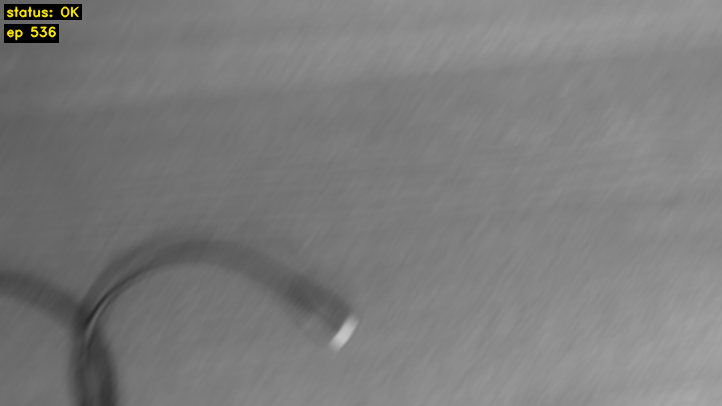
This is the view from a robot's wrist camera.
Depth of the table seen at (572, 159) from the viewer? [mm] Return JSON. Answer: {"result_mm": 427}
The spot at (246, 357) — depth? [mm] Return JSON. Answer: {"result_mm": 382}
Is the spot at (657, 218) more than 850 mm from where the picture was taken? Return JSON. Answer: {"result": false}
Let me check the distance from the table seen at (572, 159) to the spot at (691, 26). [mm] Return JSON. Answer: {"result_mm": 140}
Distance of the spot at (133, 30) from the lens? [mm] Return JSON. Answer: {"result_mm": 463}
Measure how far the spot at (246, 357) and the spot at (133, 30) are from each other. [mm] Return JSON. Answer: {"result_mm": 245}
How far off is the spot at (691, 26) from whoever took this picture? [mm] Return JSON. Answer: {"result_mm": 463}
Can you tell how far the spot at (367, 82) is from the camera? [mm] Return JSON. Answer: {"result_mm": 448}
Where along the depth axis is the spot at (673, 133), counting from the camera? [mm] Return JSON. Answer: {"result_mm": 433}
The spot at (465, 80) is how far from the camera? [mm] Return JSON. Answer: {"result_mm": 448}
